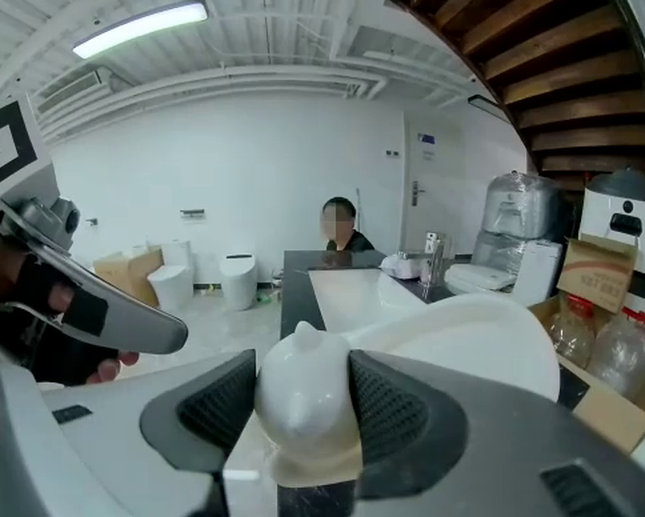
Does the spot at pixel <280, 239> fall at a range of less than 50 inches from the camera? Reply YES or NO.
NO.

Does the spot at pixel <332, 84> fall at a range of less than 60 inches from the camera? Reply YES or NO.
NO.

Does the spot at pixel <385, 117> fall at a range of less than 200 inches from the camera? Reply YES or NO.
YES.

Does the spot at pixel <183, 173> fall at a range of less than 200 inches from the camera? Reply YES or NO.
YES.

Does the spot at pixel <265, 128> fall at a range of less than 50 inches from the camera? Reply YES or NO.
NO.

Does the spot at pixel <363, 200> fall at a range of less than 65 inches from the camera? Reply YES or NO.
NO.

